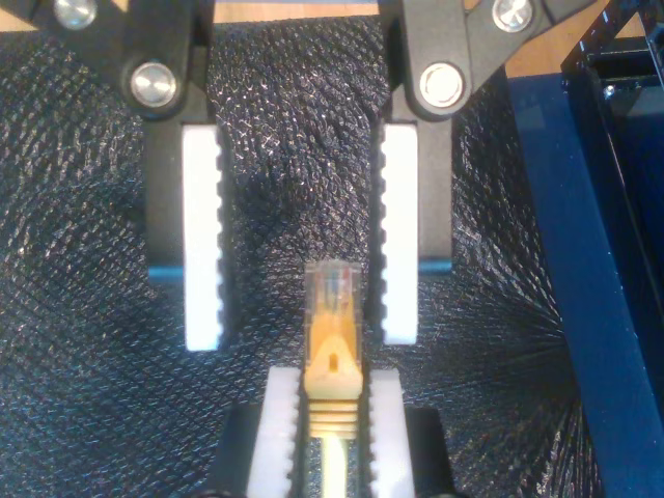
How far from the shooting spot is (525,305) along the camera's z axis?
1.744 feet

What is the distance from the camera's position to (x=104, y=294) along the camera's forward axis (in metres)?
0.481

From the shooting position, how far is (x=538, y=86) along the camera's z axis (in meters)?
0.646

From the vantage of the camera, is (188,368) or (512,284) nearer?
(188,368)

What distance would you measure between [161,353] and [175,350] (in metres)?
0.011

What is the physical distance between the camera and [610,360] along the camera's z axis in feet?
1.868

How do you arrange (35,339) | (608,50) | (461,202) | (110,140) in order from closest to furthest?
(35,339) → (110,140) → (461,202) → (608,50)

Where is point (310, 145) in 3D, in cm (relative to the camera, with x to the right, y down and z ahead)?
(-2.4, -8.4, 53.0)

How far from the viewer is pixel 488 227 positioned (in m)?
0.540

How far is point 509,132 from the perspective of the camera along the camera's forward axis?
0.566 m

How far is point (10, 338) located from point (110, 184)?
0.135 m

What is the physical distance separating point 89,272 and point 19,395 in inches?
3.92

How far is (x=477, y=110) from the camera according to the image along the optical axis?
56.3 cm

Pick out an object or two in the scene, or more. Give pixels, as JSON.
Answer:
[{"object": "connector", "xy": [332, 285]}]

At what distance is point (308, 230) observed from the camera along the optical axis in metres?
0.516

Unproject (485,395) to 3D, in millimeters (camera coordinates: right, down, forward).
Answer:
(116, 119, 505)

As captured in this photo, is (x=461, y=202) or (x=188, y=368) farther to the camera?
(x=461, y=202)

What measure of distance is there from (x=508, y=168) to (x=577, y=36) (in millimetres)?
214
